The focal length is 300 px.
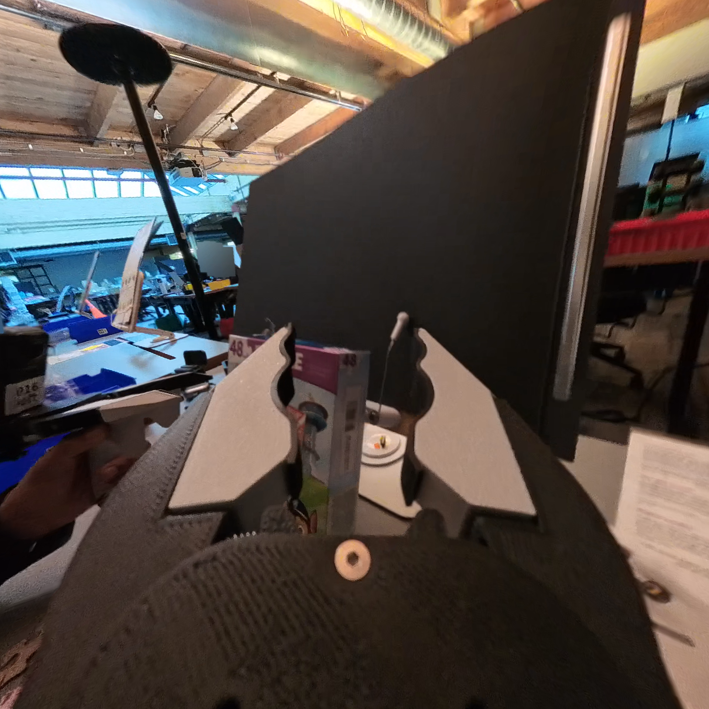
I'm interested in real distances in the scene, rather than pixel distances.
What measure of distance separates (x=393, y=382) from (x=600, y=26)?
10.10 inches

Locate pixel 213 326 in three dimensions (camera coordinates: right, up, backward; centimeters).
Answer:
(-81.6, 16.3, -171.9)

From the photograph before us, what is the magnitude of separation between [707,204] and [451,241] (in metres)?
1.925

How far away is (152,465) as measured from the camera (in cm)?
7.0

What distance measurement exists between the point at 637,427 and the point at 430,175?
172.6cm

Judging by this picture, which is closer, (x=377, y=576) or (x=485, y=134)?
(x=377, y=576)

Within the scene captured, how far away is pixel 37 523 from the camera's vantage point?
0.292 m

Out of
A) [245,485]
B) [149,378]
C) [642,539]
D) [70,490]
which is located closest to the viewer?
[245,485]

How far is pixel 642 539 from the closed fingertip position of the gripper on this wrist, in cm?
32.6

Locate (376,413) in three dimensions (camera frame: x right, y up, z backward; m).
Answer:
(0.019, -0.051, -0.257)

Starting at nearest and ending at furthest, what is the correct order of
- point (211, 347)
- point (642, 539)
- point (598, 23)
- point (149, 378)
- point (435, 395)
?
1. point (435, 395)
2. point (598, 23)
3. point (642, 539)
4. point (149, 378)
5. point (211, 347)

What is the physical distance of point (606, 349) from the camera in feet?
6.297

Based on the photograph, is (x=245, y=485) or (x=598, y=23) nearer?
(x=245, y=485)

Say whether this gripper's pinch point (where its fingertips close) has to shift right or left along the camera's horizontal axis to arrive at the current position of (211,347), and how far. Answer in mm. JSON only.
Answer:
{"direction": "left", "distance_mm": 505}

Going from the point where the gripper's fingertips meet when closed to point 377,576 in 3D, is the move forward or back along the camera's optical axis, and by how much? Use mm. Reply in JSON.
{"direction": "back", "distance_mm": 105}

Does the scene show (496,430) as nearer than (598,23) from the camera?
Yes

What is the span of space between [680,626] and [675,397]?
1697mm

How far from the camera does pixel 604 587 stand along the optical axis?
0.050 meters

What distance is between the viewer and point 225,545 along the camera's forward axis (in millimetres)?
52

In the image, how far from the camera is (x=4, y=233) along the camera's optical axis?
4.693 meters

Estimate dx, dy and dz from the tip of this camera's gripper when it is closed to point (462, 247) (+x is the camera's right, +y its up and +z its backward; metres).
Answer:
(0.082, 0.066, -0.071)

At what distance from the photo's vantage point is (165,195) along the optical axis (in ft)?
4.896

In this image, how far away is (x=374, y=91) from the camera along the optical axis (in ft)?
11.785

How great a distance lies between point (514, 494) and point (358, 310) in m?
0.243

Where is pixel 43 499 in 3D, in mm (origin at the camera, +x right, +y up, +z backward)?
(-300, -139, -287)

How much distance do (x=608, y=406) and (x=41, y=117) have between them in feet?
24.688

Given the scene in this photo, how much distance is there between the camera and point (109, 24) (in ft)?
3.766
